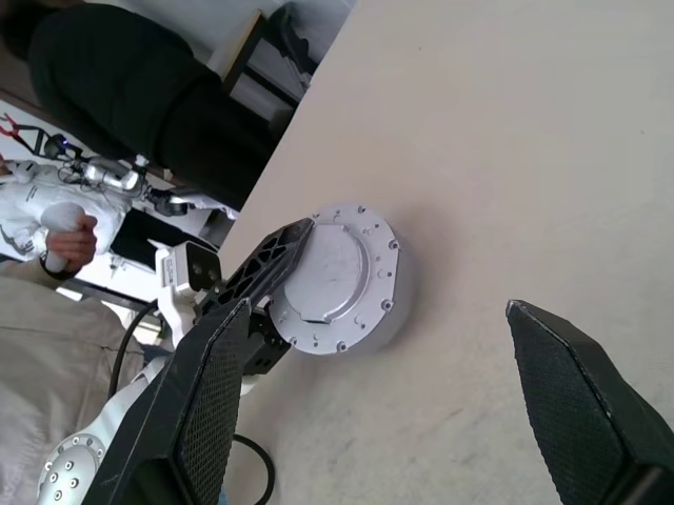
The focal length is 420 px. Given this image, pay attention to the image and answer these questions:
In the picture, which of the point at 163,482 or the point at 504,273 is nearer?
the point at 163,482

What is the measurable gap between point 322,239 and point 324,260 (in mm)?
14

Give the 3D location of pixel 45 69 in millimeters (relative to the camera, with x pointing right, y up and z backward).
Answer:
(-643, 407, -923)

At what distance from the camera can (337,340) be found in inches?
8.79

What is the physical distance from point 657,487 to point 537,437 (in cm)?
2.8

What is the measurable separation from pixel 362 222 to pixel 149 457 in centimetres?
19.7

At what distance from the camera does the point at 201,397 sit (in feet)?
0.227

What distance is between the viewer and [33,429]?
0.497m

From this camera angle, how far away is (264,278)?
0.791ft

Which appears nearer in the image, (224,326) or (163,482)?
(163,482)

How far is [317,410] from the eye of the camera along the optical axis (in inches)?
11.15

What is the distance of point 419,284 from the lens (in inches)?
10.13

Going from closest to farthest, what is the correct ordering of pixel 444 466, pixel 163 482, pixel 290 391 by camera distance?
pixel 163 482, pixel 444 466, pixel 290 391

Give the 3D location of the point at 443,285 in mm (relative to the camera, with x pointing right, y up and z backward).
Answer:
(65, -20, -242)

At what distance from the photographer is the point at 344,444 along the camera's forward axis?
0.250m

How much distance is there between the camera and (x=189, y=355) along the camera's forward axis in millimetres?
76

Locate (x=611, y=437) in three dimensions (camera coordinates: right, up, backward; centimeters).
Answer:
(4.3, -2.9, -6.4)

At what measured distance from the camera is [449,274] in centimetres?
24.2

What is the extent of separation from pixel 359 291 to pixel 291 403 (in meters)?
0.134

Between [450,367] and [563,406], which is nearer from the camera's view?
[563,406]

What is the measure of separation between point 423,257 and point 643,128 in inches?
5.08

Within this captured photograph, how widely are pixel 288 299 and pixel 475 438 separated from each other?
0.121 metres

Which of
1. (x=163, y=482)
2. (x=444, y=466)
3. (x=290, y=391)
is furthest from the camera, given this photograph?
(x=290, y=391)
